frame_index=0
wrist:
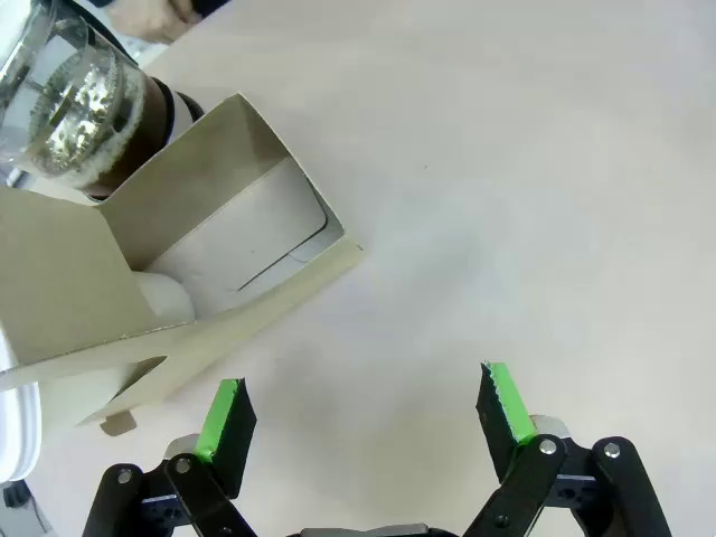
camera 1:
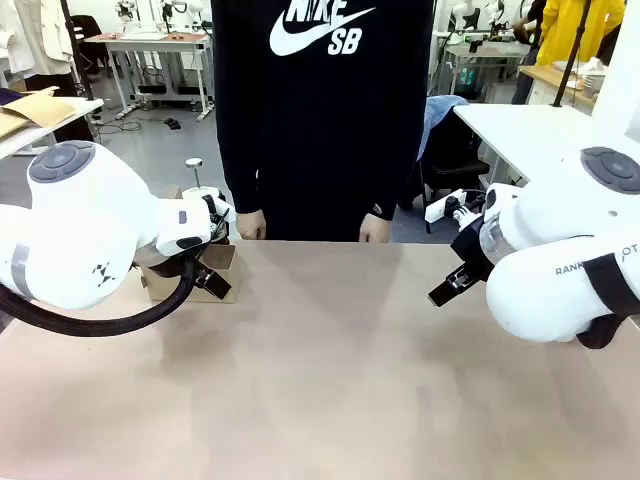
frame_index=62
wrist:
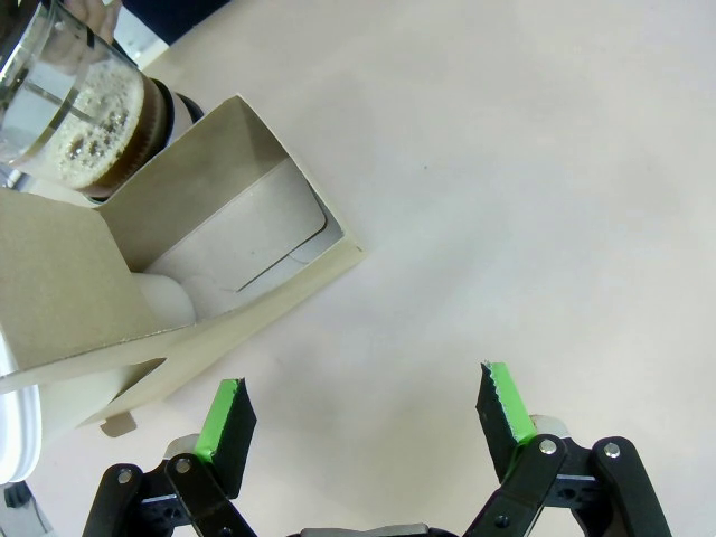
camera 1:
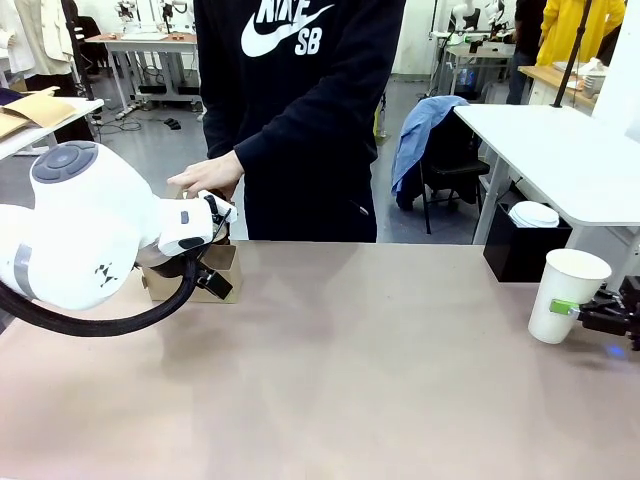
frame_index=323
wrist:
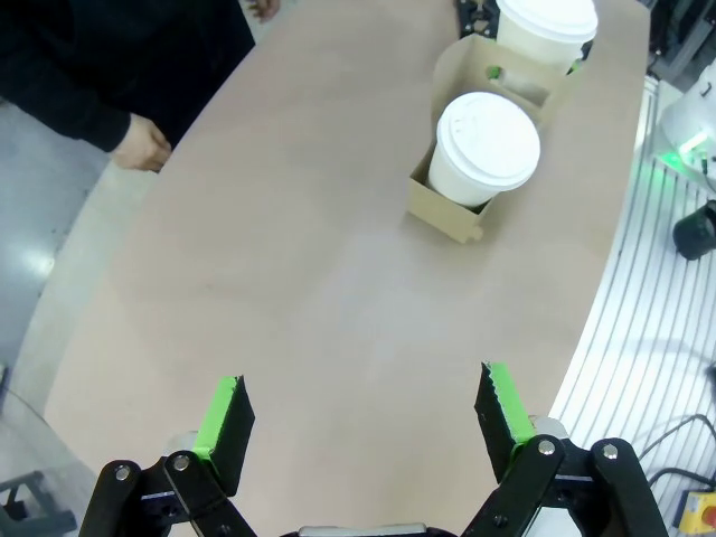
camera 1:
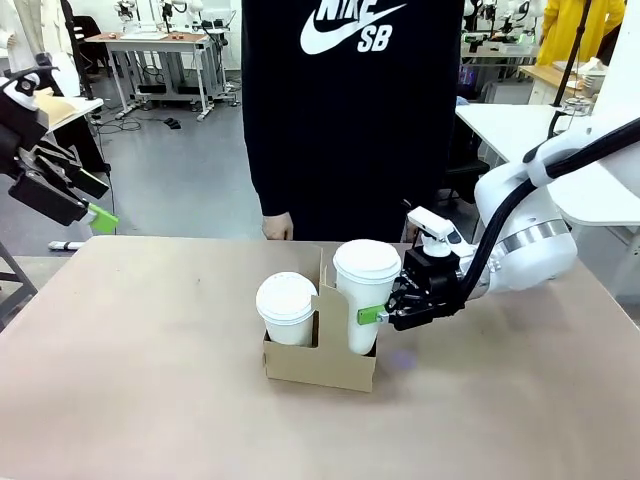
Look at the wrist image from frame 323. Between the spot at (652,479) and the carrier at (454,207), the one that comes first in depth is the carrier at (454,207).
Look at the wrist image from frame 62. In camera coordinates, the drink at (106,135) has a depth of 18 cm.
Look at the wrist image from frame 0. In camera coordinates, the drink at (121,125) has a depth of 19 cm.
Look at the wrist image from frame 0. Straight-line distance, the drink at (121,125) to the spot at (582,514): 27 cm.
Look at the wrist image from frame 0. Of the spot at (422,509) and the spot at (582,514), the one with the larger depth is the spot at (422,509).
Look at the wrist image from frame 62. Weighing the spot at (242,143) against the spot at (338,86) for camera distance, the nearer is the spot at (242,143).
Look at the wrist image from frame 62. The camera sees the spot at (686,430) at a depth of 20 cm.
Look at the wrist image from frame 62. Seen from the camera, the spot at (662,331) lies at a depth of 21 cm.
